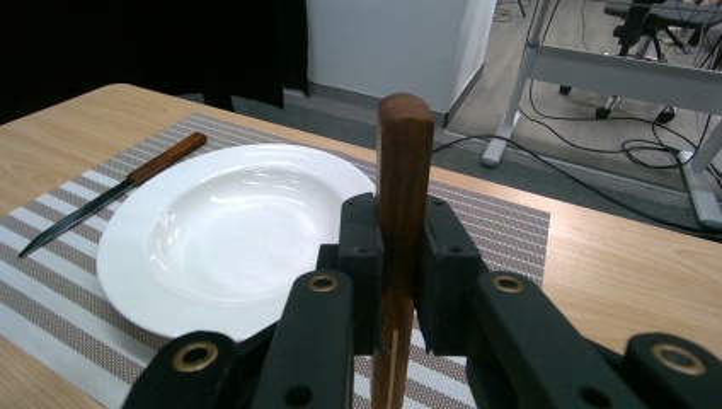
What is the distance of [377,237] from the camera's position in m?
0.084

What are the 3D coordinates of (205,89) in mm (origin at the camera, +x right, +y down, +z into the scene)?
(-657, -485, 1562)

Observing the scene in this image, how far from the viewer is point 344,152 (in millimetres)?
427

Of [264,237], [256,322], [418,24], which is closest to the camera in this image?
[256,322]

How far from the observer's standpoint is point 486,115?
6.259 ft

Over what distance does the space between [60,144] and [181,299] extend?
0.331 meters

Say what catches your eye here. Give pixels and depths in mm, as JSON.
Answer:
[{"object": "plate", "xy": [128, 256], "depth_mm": 260}, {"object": "handle", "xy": [406, 161], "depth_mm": 80}]

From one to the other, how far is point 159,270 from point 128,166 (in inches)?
7.68

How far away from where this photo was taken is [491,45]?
2.812m

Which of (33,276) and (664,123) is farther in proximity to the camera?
(664,123)

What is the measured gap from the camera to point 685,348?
0.184ft

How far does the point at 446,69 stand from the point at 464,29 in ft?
0.550

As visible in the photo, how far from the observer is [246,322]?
0.221m

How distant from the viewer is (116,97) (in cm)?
53.0

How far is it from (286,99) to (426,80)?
76.7cm

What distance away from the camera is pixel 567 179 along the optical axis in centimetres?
152.1

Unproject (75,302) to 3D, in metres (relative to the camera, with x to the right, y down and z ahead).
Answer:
(-0.206, 0.071, 0.266)
